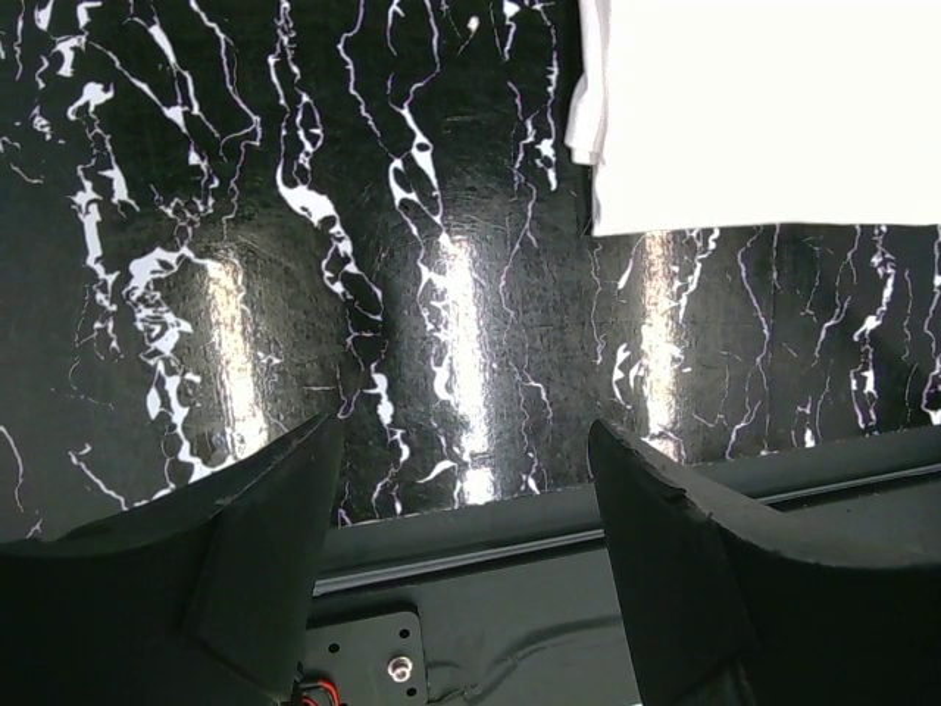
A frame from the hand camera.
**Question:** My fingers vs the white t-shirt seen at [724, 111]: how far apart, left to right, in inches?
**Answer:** Right by 5.4 inches.

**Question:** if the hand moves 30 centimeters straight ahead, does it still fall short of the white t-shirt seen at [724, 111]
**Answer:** No.

